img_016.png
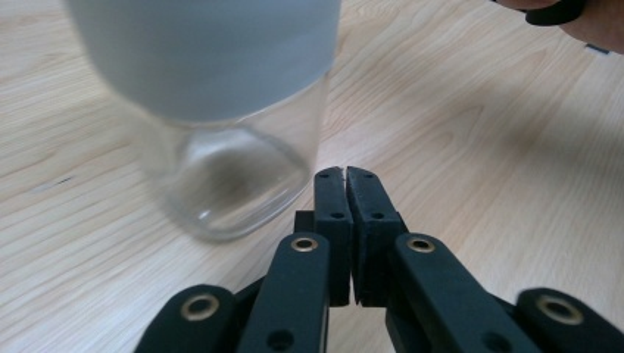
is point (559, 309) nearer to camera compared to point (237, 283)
yes
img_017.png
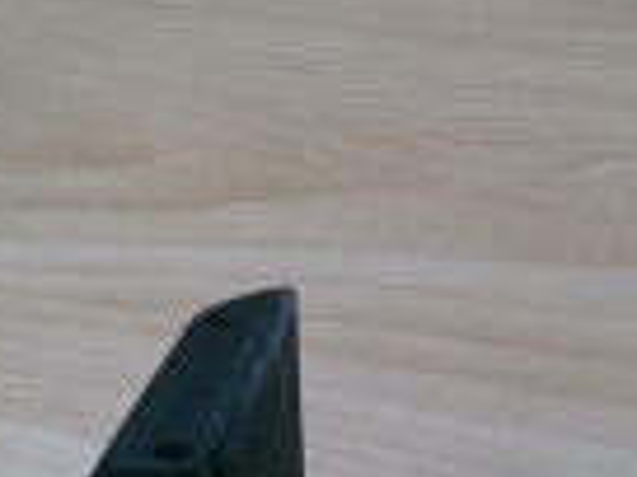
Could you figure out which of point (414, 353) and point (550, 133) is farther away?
point (550, 133)
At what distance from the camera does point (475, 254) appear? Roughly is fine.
21 cm
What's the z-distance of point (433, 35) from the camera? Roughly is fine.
29 cm
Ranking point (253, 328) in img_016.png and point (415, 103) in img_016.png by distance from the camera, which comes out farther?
point (415, 103) in img_016.png
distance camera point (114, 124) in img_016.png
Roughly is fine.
23 cm
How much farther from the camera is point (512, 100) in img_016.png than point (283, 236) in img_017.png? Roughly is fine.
10 cm
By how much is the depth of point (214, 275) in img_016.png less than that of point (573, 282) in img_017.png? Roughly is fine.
3 cm
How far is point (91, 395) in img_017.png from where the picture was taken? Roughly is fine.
19 cm
